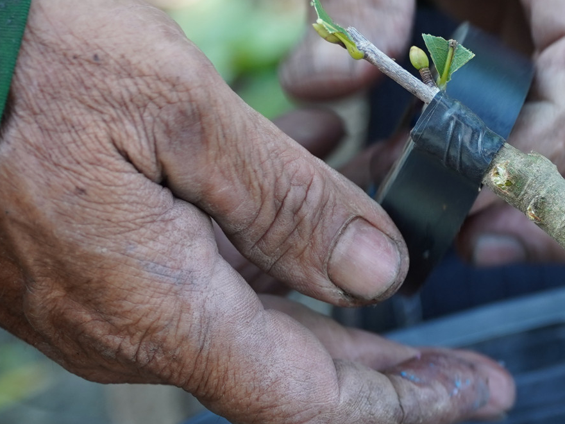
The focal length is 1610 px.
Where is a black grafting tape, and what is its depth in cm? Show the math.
Pixel: (452, 151)
Edges: (401, 289), (501, 43)
Size in pixels = √((501 − 401)² + (289 − 43)²) = 266 px
Physical size ≈ 6.7 cm
Depth = focal length × physical size ÷ size in pixels = 1610 × 6.7 ÷ 266 = 40.6 cm
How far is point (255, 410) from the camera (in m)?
0.40
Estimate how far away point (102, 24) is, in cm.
37.4
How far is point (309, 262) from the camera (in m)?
0.40
